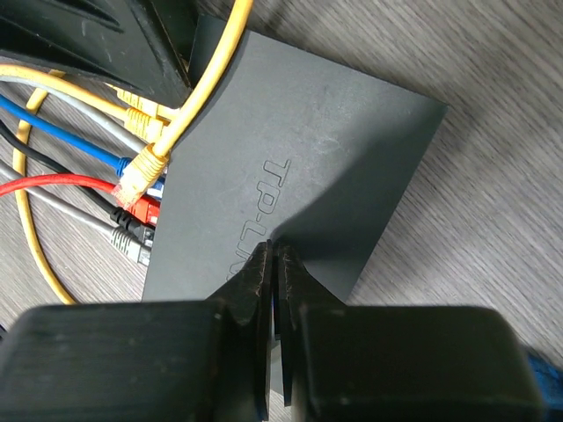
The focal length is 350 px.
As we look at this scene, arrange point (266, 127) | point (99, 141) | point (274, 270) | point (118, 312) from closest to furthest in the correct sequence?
point (118, 312) → point (274, 270) → point (266, 127) → point (99, 141)

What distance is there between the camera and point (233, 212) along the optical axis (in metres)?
0.157

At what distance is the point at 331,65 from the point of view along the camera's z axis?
0.125 m

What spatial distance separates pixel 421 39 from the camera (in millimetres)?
135

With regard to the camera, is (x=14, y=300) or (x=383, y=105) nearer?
(x=383, y=105)

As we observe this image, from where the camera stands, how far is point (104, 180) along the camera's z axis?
19.8 centimetres

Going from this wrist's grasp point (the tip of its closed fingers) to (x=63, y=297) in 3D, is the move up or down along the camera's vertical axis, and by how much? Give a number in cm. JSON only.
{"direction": "down", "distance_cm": 4.7}

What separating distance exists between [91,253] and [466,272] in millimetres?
232

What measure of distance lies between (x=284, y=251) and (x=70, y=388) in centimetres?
10.1

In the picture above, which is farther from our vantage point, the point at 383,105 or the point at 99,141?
the point at 99,141

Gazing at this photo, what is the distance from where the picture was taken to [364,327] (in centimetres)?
3.3

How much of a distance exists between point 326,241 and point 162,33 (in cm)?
10.0

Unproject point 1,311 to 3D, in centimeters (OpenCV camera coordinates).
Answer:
(-24.9, 8.9, 30.1)

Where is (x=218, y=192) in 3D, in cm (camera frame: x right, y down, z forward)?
(-2.9, -0.8, 15.6)

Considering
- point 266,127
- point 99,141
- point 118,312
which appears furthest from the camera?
point 99,141

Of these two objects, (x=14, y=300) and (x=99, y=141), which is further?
(x=14, y=300)

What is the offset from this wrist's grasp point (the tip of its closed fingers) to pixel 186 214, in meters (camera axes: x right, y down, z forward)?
(-0.043, -0.016, 0.016)

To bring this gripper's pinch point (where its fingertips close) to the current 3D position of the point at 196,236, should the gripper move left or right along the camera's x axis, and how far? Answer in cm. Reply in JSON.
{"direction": "left", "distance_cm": 3.9}

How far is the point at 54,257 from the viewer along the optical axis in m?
0.253

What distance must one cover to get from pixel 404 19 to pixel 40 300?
318 mm

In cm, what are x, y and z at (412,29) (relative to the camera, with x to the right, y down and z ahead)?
(5.1, -7.1, 13.5)

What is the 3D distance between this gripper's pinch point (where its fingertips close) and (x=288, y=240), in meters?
0.008

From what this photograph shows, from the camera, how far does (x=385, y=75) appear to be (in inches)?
5.62

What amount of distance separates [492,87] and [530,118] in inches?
0.73

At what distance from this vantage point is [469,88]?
134 millimetres

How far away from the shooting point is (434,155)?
0.478 ft

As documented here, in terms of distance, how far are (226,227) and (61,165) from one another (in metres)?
0.131
